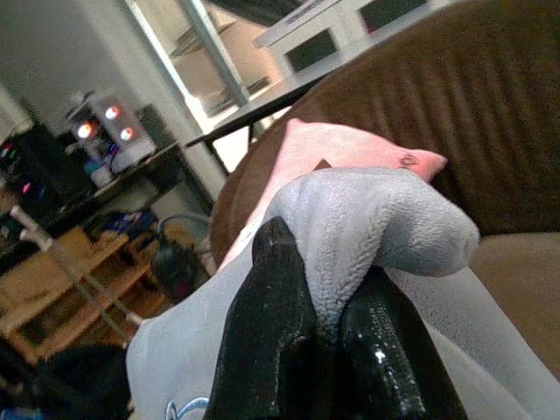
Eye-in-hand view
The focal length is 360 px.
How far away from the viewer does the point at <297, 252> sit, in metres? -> 0.071m
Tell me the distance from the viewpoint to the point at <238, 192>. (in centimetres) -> 66.3cm
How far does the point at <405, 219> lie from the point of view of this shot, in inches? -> 2.7in
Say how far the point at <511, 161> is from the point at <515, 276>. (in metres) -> 0.163m
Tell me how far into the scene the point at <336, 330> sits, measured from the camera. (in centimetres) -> 6.3cm
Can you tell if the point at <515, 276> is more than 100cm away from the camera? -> No
